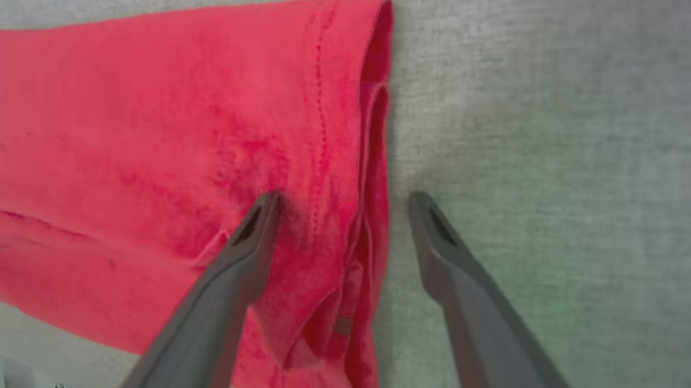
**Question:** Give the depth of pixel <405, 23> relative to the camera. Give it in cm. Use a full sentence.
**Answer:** The distance from the camera to pixel <405, 23> is 9.1 cm.

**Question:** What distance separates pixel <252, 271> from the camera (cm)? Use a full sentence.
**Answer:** The distance between the lens and pixel <252, 271> is 8.0 cm.

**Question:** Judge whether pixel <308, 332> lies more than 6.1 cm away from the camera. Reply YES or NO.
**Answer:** YES

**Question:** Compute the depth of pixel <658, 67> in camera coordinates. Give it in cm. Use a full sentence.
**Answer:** Relative to the camera, pixel <658, 67> sits at a depth of 7.6 cm.

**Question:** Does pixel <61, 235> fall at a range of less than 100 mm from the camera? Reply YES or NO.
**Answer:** NO

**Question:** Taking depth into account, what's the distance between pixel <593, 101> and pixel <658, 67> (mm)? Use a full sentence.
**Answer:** Pixel <593, 101> and pixel <658, 67> are 16 mm apart.

